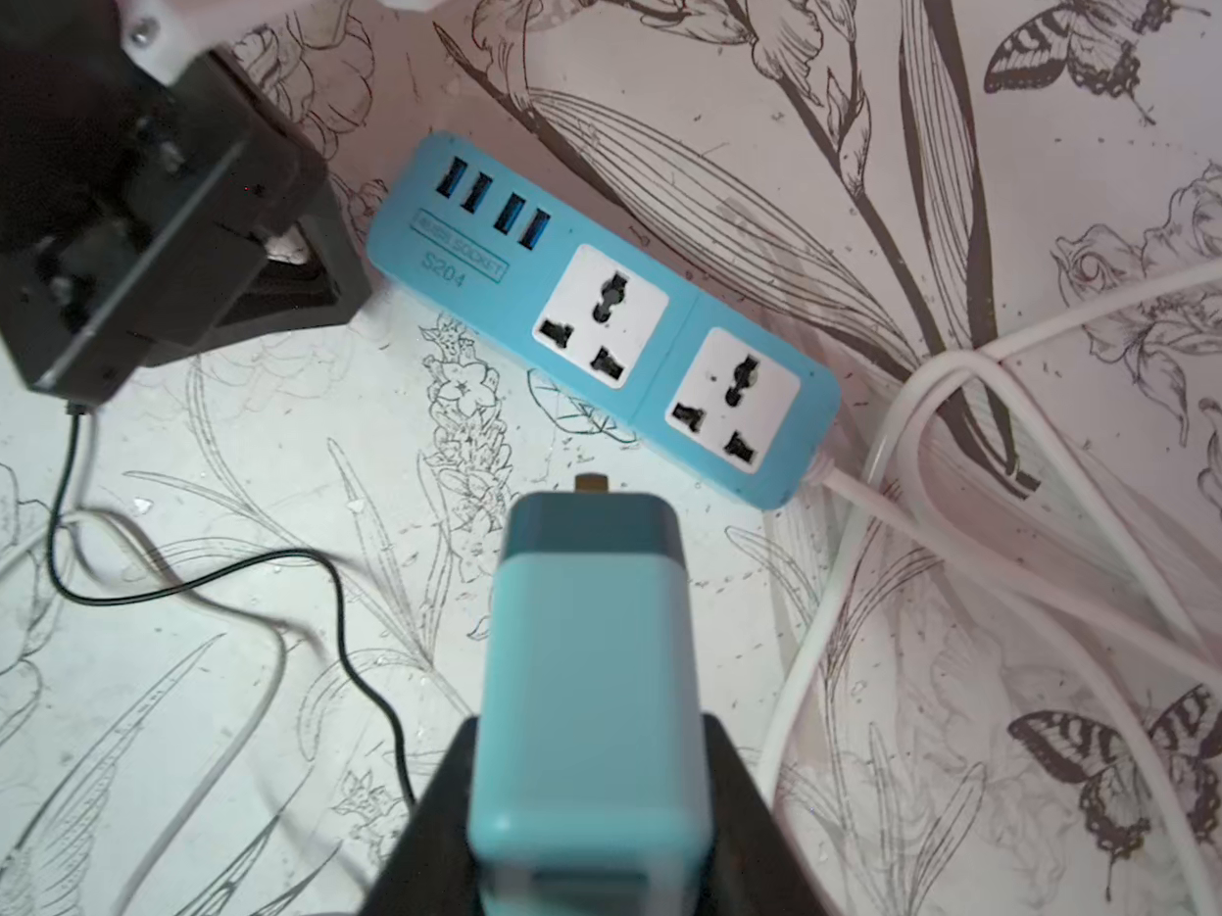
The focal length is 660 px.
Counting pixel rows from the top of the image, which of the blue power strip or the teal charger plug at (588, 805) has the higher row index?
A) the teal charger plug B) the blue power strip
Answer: A
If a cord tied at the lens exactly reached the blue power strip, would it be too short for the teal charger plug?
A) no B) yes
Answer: A
